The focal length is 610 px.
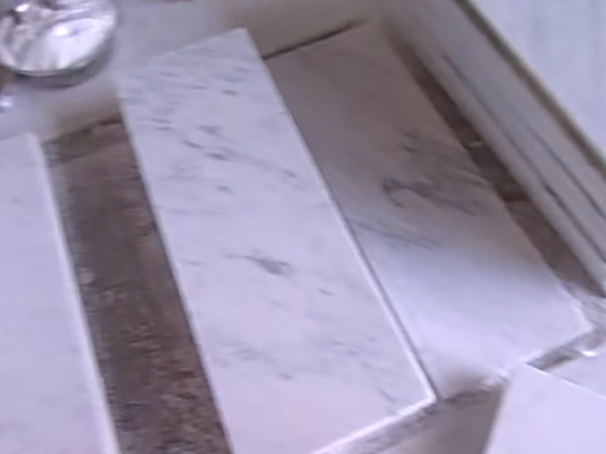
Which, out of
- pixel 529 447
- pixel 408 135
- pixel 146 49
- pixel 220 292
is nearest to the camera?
pixel 529 447

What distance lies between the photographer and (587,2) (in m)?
0.537

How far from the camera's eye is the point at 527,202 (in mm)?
633

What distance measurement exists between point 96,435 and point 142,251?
20.0cm

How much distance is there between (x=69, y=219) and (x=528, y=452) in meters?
0.517

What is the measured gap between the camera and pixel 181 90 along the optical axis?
2.140 ft

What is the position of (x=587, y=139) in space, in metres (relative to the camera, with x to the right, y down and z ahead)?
(0.222, -0.068, 0.462)

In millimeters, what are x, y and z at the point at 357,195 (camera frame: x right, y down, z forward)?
(59, -33, 644)

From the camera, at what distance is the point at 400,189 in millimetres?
644

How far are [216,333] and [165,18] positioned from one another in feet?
1.569

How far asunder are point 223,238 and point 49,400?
0.198m

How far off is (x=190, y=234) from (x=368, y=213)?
0.602 feet

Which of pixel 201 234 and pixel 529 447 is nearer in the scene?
pixel 529 447

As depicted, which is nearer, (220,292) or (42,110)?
(220,292)

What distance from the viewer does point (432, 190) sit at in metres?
0.637

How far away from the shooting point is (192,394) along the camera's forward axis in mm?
564

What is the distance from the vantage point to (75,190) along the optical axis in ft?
2.308

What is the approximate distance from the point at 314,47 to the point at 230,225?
34.0 centimetres

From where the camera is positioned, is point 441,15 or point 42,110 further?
point 42,110

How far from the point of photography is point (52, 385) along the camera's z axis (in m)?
0.540

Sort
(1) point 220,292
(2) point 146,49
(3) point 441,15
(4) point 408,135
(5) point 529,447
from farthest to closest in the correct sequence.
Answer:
1. (2) point 146,49
2. (4) point 408,135
3. (3) point 441,15
4. (1) point 220,292
5. (5) point 529,447

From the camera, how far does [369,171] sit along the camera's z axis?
66.2cm

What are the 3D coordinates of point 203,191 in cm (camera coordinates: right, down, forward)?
(-9.3, -3.4, 58.6)
